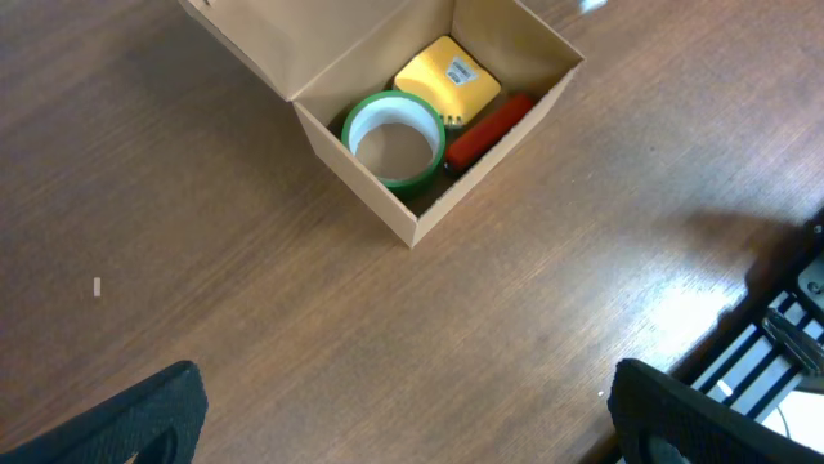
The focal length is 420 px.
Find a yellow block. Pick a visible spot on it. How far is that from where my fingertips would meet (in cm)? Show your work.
Where the fingertips would meet: at (408, 380), depth ≈ 9.5 cm
Yellow block: at (442, 76), depth ≈ 40.6 cm
Ahead = object depth - fingertip depth = 40.6 - 9.5 = 31.1 cm
Right of the fingertips ≈ 2.9 cm
Down from the fingertips ≈ -18.5 cm
Straight-line distance = sqrt(ahead^2 + right^2 + down^2) = sqrt(31.1^2 + 2.9^2 + (-18.5)^2) = 36.3 cm
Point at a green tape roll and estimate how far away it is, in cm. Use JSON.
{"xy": [393, 107], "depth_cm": 38.6}
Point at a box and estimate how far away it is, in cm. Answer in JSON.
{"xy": [327, 49], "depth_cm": 32.6}
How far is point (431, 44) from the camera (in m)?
0.42
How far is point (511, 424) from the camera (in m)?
0.36
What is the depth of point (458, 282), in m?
0.39
